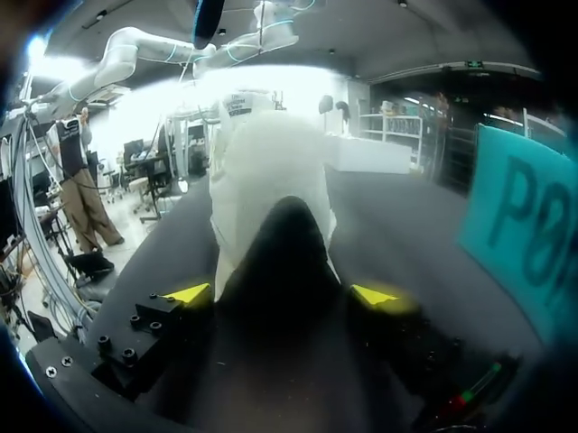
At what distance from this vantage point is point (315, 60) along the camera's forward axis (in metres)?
3.691

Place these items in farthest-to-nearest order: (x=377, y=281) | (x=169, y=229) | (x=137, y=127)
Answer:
1. (x=137, y=127)
2. (x=169, y=229)
3. (x=377, y=281)

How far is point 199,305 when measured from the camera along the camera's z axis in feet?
0.283

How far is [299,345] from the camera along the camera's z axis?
0.309 ft

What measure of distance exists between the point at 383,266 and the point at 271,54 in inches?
209.98

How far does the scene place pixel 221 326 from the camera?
4.19 inches

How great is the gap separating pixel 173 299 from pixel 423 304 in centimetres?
16.5

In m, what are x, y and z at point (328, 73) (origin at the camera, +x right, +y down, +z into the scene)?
(1.203, -3.903, 3.929)

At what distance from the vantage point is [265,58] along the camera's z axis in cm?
348.5

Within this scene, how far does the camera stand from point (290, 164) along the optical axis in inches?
2.92

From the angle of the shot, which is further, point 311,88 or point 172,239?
point 311,88

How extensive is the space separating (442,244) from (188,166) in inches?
98.33

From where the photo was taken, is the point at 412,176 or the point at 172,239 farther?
the point at 412,176

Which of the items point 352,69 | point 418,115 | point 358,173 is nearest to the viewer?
point 358,173

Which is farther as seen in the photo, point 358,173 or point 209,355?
point 358,173

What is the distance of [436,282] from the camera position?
124mm

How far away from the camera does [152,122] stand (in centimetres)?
346.3

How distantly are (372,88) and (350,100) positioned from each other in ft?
3.109

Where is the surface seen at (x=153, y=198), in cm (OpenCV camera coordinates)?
(-146.3, -23.4, 177.8)

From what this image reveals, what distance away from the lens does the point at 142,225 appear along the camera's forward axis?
1.855 meters

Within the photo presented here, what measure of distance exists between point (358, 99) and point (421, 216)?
223.14 inches

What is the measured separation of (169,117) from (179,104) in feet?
0.584

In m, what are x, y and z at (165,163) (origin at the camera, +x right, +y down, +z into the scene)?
(-1.410, -0.661, 1.909)
